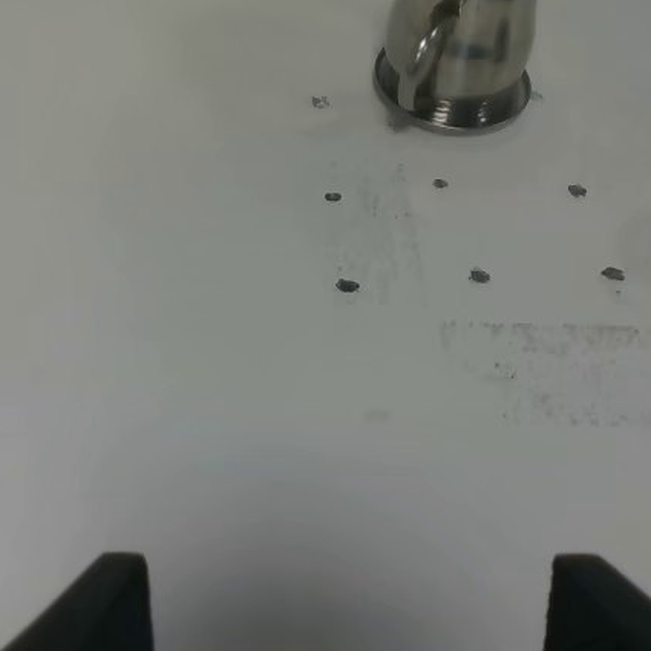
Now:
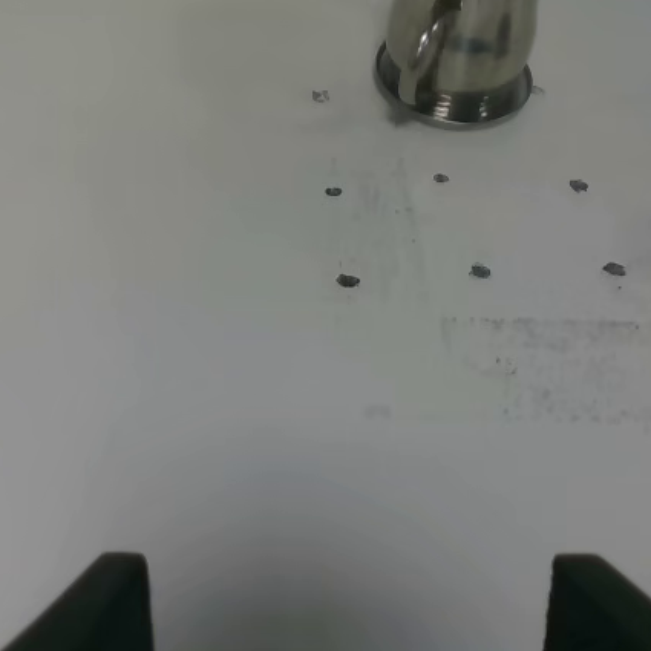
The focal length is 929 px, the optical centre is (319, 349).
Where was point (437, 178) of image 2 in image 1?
[436, 183]
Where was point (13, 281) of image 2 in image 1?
[13, 286]
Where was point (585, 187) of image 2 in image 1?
[584, 192]
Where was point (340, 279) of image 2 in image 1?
[340, 284]
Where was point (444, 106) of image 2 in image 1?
[443, 112]
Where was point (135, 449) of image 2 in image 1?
[135, 453]
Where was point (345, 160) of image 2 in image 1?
[344, 165]
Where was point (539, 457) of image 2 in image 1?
[538, 461]
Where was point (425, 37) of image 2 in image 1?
[423, 43]
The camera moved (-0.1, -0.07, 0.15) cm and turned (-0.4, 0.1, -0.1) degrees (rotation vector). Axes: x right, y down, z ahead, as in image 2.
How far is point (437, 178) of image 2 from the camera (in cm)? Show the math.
Match in image 1: (436, 183)
Lens distortion: small
Corrected for the turn = (436, 183) rotated by (0.4, -0.1, 0.1) degrees = (435, 177)
Parallax in x = 435 - 437 = -2 px, too small to triangulate
Estimated depth ≈ 51.2 cm
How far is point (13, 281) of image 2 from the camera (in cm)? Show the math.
Match in image 1: (13, 286)
Lens distortion: small
Corrected for the turn = (13, 286) rotated by (0.4, -0.1, 0.1) degrees = (11, 279)
Parallax in x = 11 - 13 = -2 px, too small to triangulate
Estimated depth ≈ 44.3 cm
